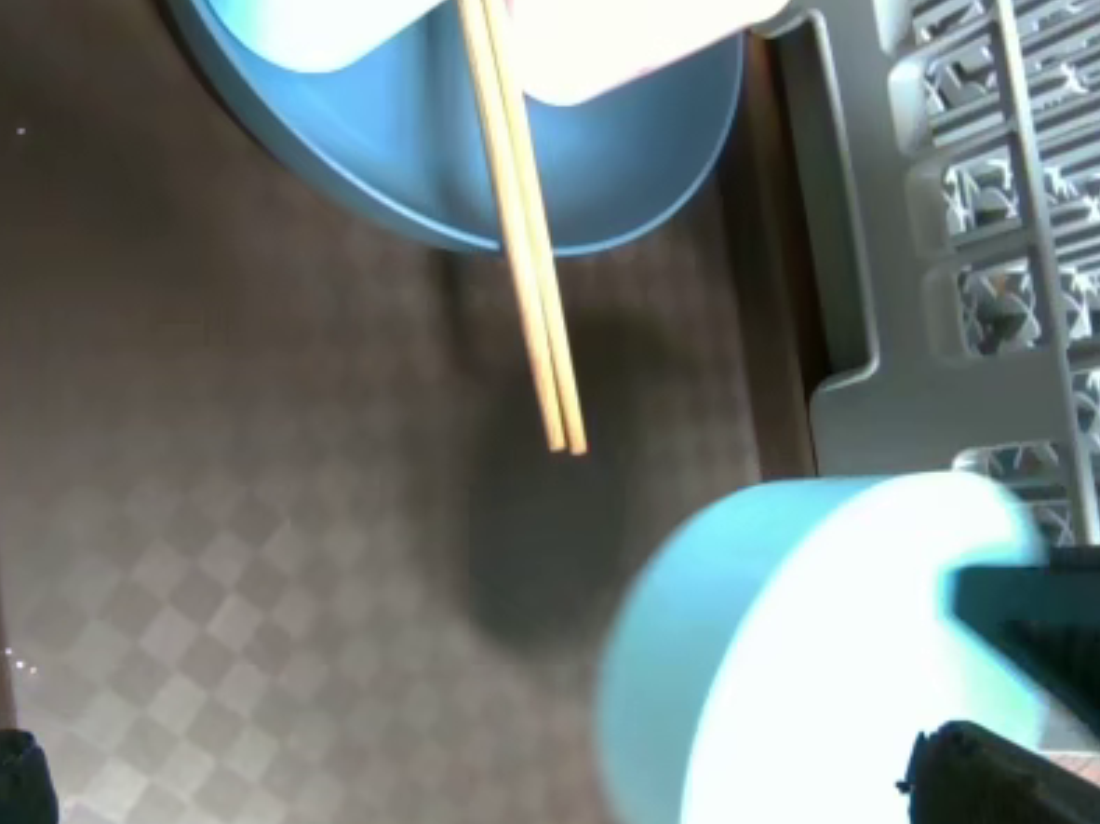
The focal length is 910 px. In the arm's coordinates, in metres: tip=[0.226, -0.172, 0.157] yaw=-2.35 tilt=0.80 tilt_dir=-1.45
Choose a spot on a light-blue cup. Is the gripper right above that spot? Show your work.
Light-blue cup: at (744, 604)
Spot straight below the gripper: (124, 660)
Offset right in the picture ≈ 0.086 m
Offset up in the picture ≈ 0.016 m
Picture right, in the arm's axes = (cos(yaw), sin(yaw)) = (cos(-2.35), sin(-2.35)) = (-0.703, -0.711)
Picture up, in the arm's axes = (-sin(yaw), cos(yaw)) = (0.711, -0.703)
Move = offset right · picture right + offset up · picture up = 0.086 · (-0.703, -0.711) + 0.016 · (0.711, -0.703) = (-0.049, -0.072) m
Target = tip + move = (0.226, -0.172) + (-0.049, -0.072) = (0.177, -0.244) m
Length of the move = √((-0.049)² + (-0.072)²) = 0.087 m
Lined up (within 0.02 m)? 0.087 ≥ 0.02, so no
